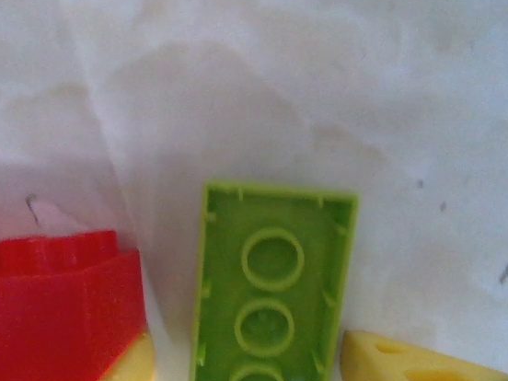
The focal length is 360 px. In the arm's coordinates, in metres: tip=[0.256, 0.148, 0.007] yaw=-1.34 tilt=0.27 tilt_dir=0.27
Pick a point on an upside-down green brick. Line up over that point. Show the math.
Upside-down green brick: at (269, 319)
Where the gripper would land: (248, 348)
Gap right in the picture ≈ 0.005 m
Gap up in the picture ≈ 0.010 m
Picture right, in the arm's axes = (cos(yaw), sin(yaw)) = (cos(-1.34), sin(-1.34)) = (0.229, -0.973)
Picture up, in the arm's axes = (-sin(yaw), cos(yaw)) = (0.973, 0.229)
Move = gap right · picture right + gap up · picture up = 0.005 · (0.229, -0.973) + 0.010 · (0.973, 0.229) = (0.011, -0.003) m
Goal = tip + move = (0.256, 0.148) + (0.011, -0.003) = (0.267, 0.145) m
Distance to move = √(0.011² + (-0.003)²) = 0.011 m
Lined up to begin with (within 0.02 m)? 0.011 < 0.02, so yes
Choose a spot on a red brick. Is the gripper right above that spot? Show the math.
Red brick: at (39, 305)
Where the gripper would land: (248, 348)
Gap right in the picture ≈ -0.034 m
Gap up in the picture ≈ 0.027 m
Picture right, in the arm's axes = (cos(yaw), sin(yaw)) = (cos(-1.34), sin(-1.34)) = (0.229, -0.973)
Picture up, in the arm's axes = (-sin(yaw), cos(yaw)) = (0.973, 0.229)
Move = gap right · picture right + gap up · picture up = -0.034 · (0.229, -0.973) + 0.027 · (0.973, 0.229) = (0.018, 0.039) m
Goal = tip + move = (0.256, 0.148) + (0.018, 0.039) = (0.274, 0.187) m
Distance to move = √(0.018² + 0.039²) = 0.043 m
Lined up (within 0.02 m)? 0.043 ≥ 0.02, so no
